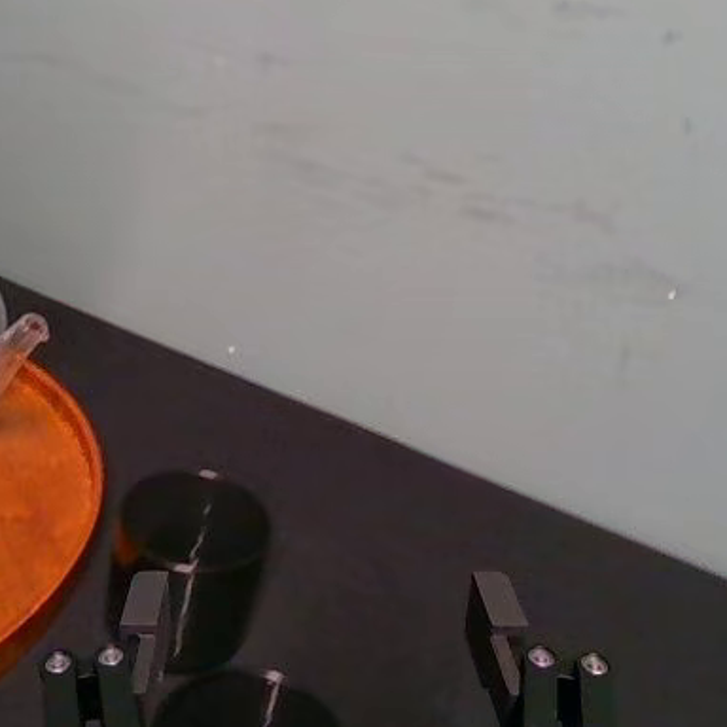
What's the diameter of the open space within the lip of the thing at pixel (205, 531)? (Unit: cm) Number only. 6.3
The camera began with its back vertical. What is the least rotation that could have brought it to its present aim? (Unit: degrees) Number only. 24
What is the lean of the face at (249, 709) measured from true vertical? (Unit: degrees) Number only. 25
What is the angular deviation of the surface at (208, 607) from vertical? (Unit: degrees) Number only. 0
